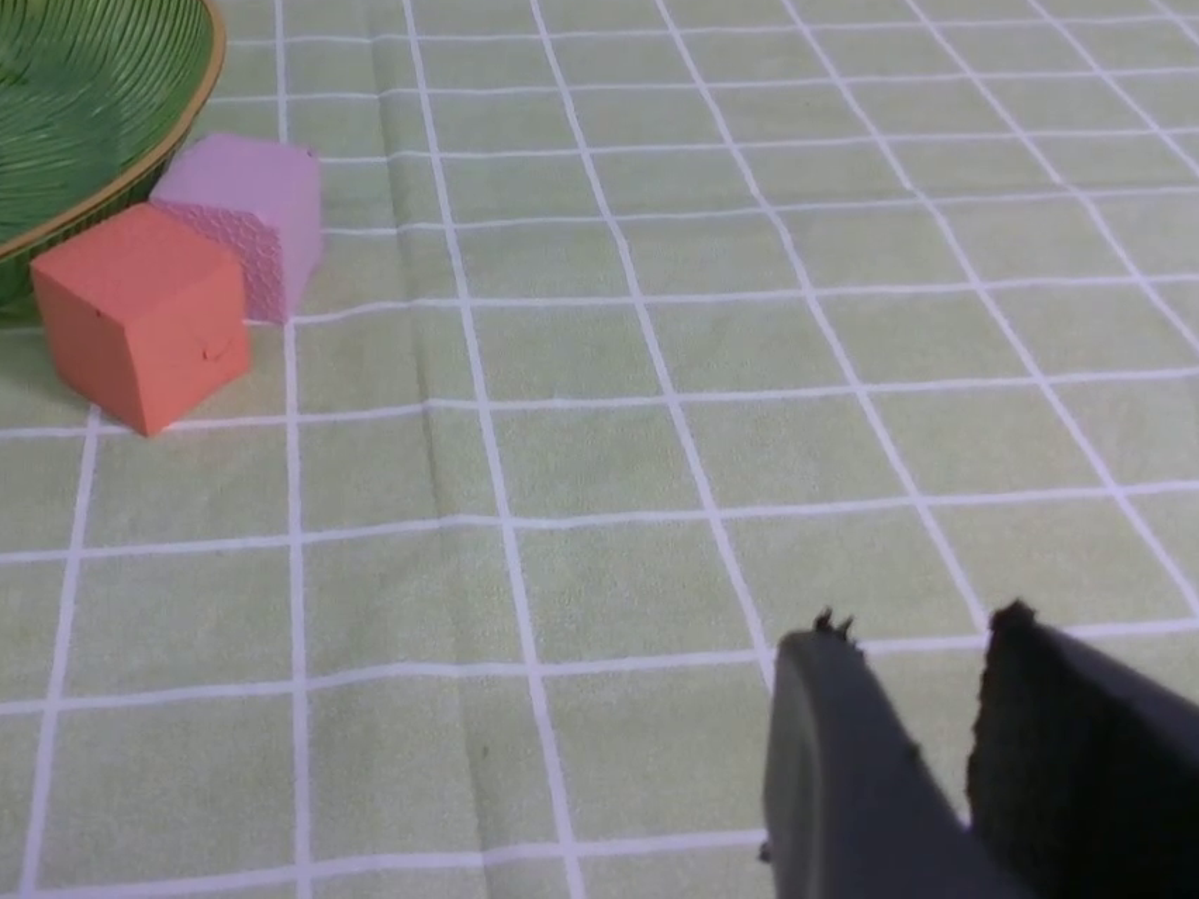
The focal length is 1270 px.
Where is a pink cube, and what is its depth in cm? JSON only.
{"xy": [241, 183], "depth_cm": 34.7}
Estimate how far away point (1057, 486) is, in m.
0.326
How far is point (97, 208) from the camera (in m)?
0.334
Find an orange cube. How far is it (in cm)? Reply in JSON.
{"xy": [141, 282], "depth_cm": 31.5}
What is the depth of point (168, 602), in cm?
29.0
